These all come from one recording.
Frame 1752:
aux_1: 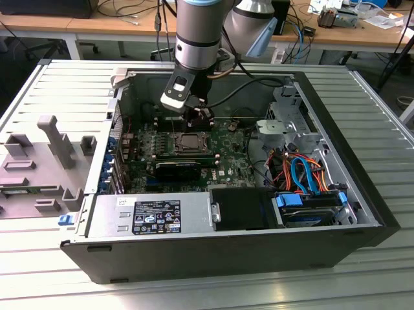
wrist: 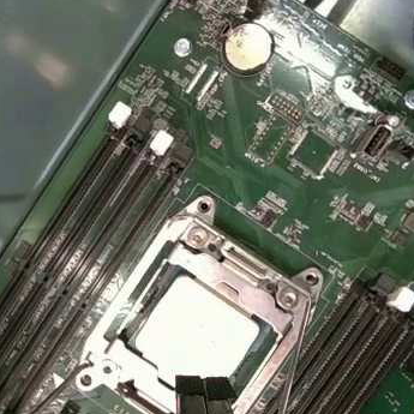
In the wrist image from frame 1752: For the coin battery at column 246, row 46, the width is 22 millimetres.
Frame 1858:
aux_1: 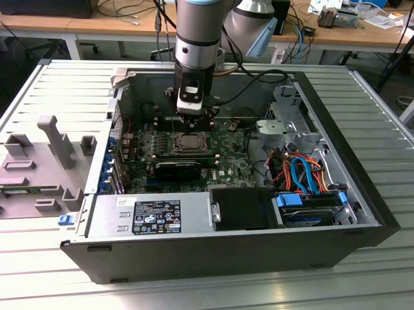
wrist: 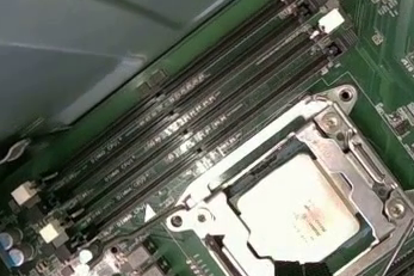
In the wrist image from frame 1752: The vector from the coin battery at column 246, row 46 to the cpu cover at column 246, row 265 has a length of 92 millimetres.
